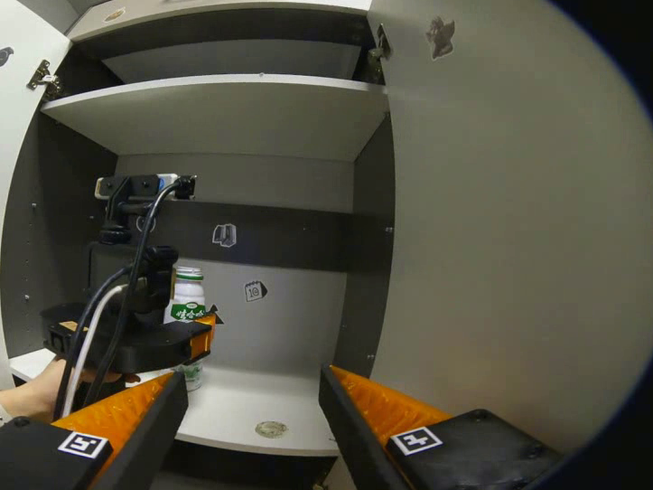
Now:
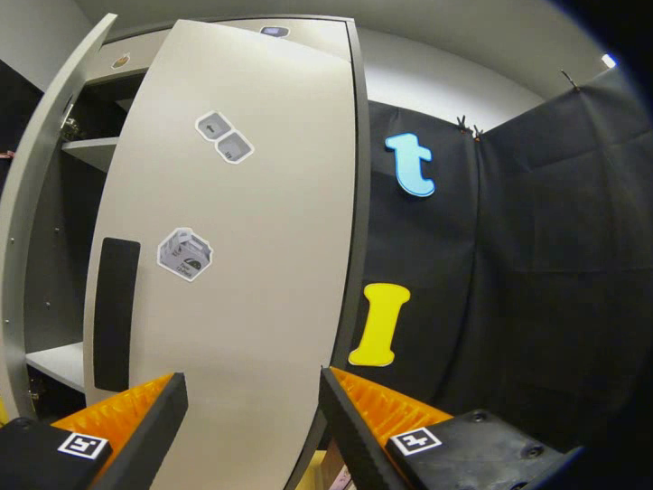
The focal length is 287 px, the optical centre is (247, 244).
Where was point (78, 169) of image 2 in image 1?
[65, 134]
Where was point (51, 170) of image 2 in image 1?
[29, 134]
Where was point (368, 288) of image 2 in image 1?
hidden
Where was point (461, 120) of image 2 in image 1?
hidden
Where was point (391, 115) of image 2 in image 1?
hidden
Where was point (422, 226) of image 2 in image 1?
hidden
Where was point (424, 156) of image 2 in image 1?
hidden
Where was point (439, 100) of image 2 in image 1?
hidden
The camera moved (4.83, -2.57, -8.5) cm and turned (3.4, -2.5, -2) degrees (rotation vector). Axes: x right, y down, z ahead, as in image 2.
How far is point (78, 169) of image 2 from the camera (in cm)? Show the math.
In image 1: (65, 134)
Lens distortion: too large to triangulate
Estimated depth: about 47.2 cm
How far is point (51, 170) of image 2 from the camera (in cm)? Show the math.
In image 1: (29, 134)
Lens distortion: too large to triangulate
Estimated depth: about 40.3 cm
